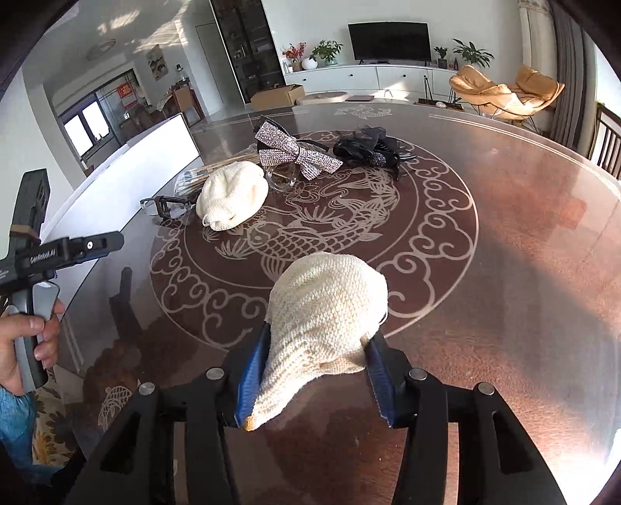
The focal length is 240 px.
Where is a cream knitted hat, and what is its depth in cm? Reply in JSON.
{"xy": [328, 302], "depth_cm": 9.9}
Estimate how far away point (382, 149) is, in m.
0.214
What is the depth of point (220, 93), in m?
3.425
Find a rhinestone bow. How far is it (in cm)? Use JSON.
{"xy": [285, 149], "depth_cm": 19.5}
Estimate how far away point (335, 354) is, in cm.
9.2
